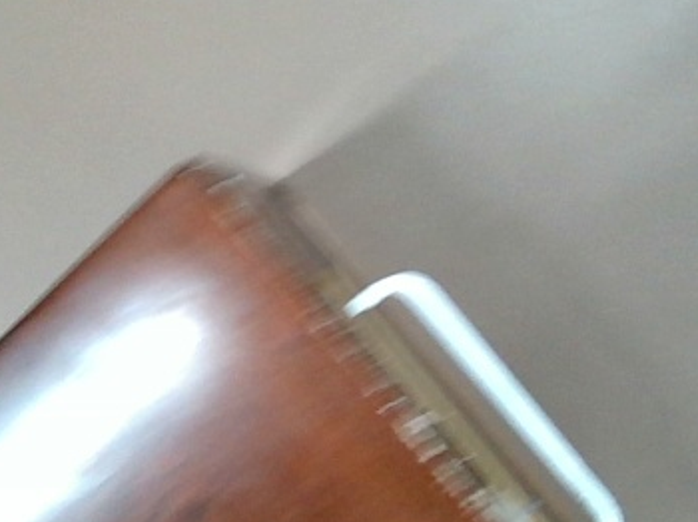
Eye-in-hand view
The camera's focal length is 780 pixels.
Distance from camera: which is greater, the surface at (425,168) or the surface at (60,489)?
surface at (425,168)
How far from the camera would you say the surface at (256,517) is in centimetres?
32.1
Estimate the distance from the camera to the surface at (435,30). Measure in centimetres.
51.2
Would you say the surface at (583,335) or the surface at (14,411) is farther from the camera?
surface at (583,335)
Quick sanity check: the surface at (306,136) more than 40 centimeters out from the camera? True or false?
True.
